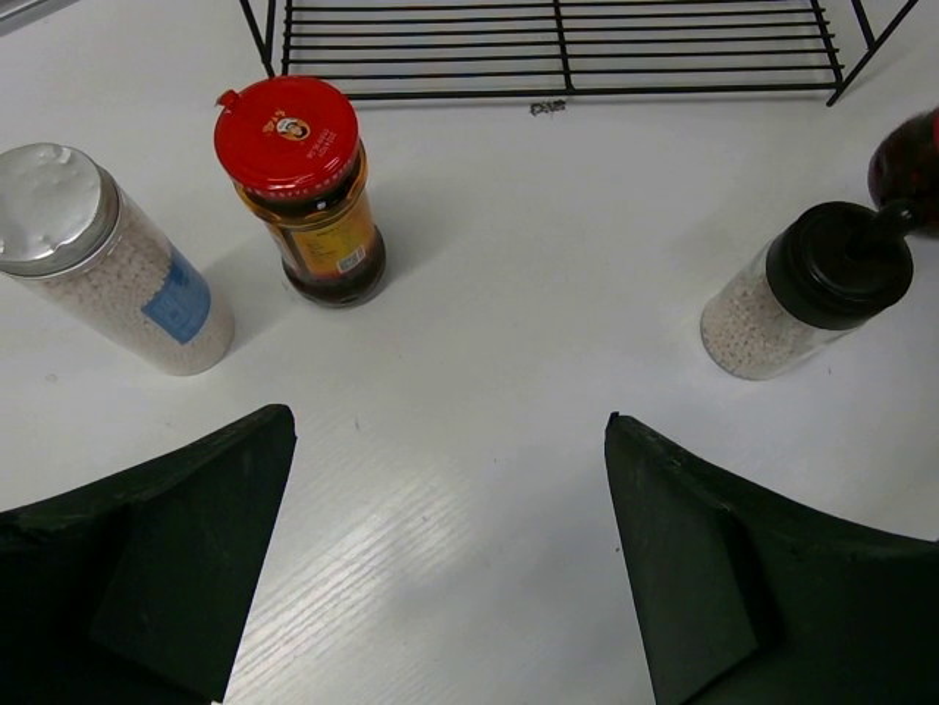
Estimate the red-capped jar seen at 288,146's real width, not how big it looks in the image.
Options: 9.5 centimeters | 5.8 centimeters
5.8 centimeters
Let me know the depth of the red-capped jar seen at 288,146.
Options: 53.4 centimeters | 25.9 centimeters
25.9 centimeters
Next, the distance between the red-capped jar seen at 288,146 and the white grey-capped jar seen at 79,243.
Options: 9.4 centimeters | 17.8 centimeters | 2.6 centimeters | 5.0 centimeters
9.4 centimeters
